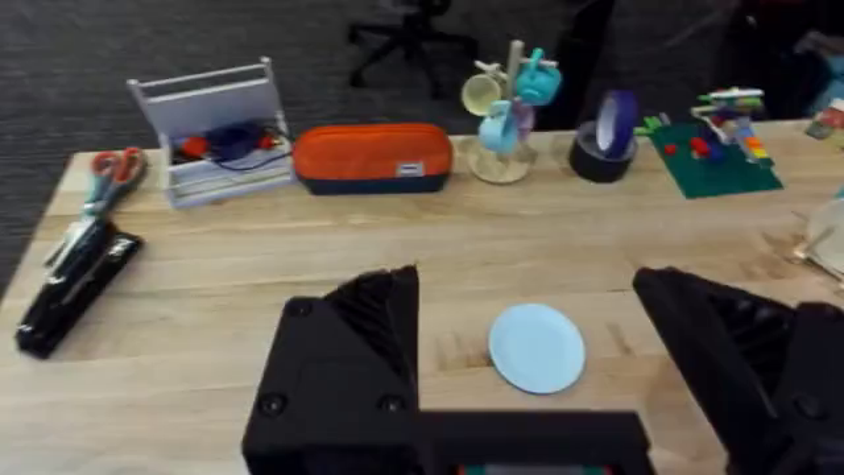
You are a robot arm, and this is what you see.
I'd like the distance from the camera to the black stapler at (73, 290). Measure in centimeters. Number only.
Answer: 59.3
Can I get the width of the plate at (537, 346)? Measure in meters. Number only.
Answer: 0.118
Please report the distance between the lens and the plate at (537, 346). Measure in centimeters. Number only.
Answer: 58.5
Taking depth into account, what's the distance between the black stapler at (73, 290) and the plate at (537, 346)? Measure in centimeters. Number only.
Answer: 57.5
